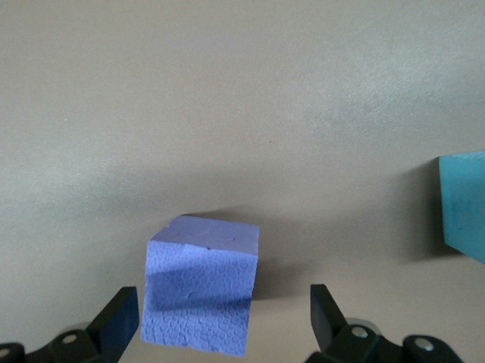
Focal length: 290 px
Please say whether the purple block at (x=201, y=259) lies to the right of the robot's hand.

nope

